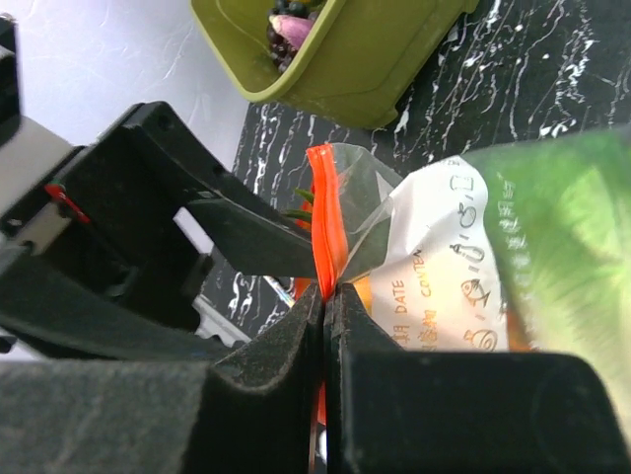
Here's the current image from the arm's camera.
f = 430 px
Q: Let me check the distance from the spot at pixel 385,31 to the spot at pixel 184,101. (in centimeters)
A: 45.8 cm
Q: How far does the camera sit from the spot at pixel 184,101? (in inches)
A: 30.0 in
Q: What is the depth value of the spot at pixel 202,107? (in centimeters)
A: 78.2 cm
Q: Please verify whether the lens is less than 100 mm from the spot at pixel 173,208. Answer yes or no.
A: No
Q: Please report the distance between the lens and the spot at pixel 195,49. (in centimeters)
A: 75.2 cm
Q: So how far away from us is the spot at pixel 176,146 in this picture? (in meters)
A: 0.199 m
